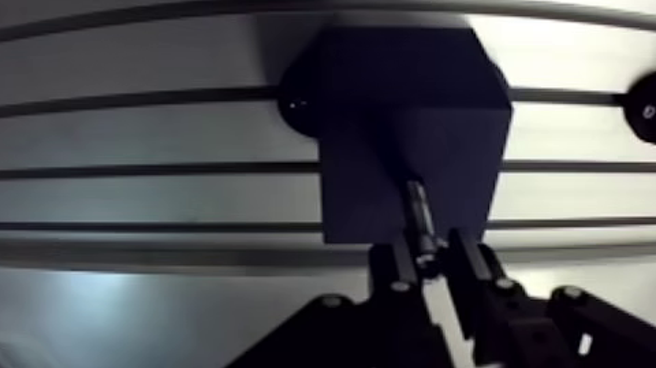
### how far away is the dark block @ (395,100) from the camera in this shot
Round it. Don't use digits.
nineteen centimetres

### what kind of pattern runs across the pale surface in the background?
dark horizontal stripes

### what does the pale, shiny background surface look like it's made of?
metal, by the look of it

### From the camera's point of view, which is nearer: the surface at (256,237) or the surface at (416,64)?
the surface at (416,64)

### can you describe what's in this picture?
a dark gripper reaches toward a dark blue, boxy object in front of a pale surface crossed by dark horizontal lines.

